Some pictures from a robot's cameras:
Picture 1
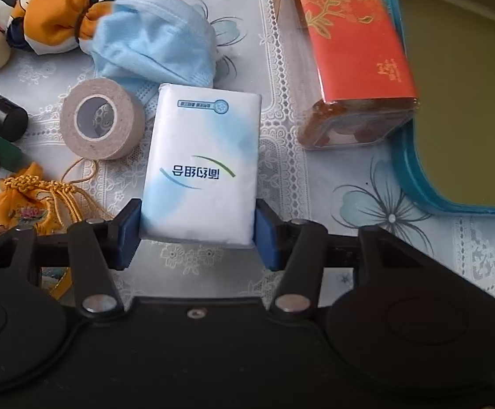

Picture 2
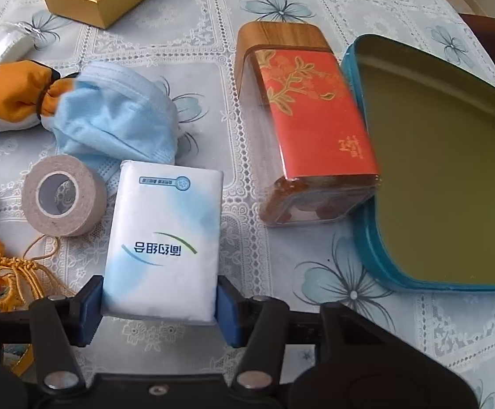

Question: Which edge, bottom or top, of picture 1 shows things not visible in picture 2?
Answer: bottom

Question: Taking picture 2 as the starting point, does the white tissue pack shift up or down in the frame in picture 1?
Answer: up

